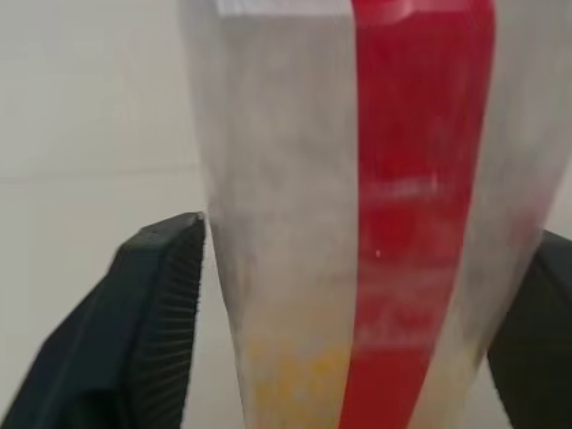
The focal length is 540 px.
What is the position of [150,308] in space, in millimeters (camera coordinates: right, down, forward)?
(-16, 11, 67)

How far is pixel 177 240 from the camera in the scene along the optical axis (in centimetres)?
8.0

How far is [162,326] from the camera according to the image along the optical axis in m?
0.068

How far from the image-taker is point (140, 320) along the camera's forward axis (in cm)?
6.5

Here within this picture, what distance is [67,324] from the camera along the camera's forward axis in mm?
65

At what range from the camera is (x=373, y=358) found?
0.071m

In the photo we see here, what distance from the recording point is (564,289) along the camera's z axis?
0.068 m

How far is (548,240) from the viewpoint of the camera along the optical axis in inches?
2.99

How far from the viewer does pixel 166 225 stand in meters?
0.087

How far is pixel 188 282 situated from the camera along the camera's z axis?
0.080 metres
